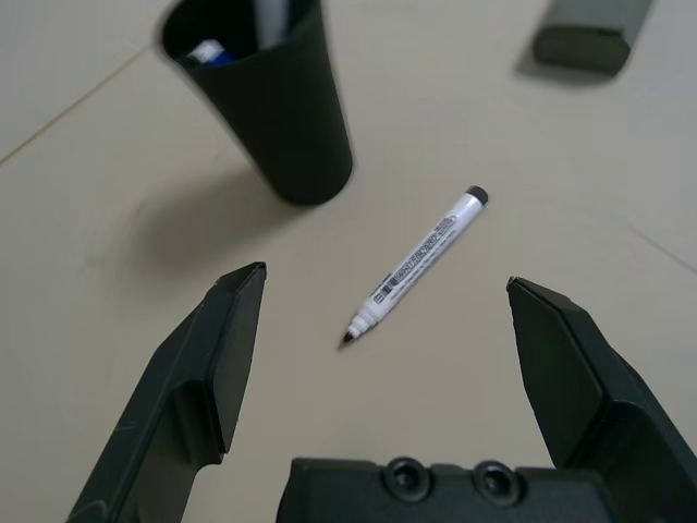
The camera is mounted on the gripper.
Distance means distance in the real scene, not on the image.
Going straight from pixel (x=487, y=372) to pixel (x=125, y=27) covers 48.3 cm.
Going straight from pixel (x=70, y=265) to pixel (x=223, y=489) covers 20.1 cm.
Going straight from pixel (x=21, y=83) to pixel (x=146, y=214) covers 27.2 cm.
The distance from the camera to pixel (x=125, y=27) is 44.4 cm.
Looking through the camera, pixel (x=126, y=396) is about 23.9 cm away.
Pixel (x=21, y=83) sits 44.2 cm from the camera.
